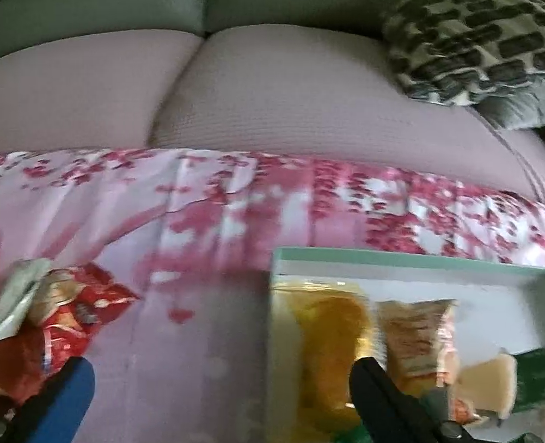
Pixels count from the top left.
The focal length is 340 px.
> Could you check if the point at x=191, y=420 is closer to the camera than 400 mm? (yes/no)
Yes.
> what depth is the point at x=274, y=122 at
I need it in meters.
About 0.396 m.
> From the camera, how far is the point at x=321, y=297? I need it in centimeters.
About 18.7 cm.
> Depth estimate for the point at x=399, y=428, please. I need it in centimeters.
About 6.9 cm.
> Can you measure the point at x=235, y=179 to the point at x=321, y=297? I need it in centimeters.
About 16.2 cm.
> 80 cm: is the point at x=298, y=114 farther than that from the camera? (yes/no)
No.
